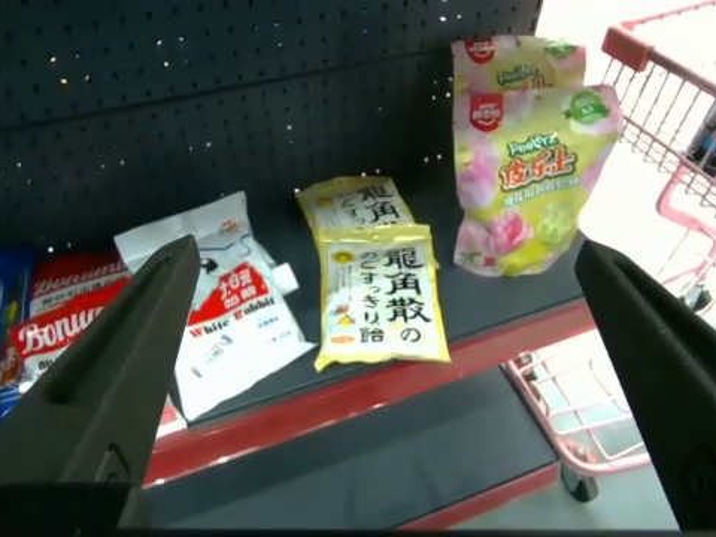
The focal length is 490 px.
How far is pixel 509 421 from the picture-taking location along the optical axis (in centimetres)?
87.1

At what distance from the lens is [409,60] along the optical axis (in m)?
0.609

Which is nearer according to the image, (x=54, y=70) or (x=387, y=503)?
(x=54, y=70)

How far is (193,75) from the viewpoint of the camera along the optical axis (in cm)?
53.0

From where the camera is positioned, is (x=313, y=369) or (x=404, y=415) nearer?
(x=313, y=369)

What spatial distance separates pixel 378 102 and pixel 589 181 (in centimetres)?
27.2

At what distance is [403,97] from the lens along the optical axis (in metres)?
0.640

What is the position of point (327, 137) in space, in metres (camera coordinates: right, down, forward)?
(-0.041, -0.168, 0.637)

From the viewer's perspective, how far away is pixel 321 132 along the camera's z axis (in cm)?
63.0

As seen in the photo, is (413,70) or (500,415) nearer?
(413,70)

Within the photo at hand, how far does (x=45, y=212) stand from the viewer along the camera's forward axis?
0.564 meters

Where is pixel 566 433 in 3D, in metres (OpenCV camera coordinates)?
(0.354, 0.282, 0.838)

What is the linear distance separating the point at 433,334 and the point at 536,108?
9.73 inches

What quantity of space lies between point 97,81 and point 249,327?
296 millimetres

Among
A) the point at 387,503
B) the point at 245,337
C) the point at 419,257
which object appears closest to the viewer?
the point at 245,337

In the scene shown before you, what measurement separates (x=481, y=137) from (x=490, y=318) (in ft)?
0.630

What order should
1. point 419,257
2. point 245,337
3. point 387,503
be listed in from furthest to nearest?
point 387,503 → point 419,257 → point 245,337

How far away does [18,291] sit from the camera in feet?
1.775

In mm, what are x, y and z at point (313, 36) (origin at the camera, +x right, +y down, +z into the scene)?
(-50, -258, 550)

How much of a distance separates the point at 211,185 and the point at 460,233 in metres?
0.314

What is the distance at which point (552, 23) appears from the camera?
664 millimetres

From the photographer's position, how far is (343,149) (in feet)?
2.160

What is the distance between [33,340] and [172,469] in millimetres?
181
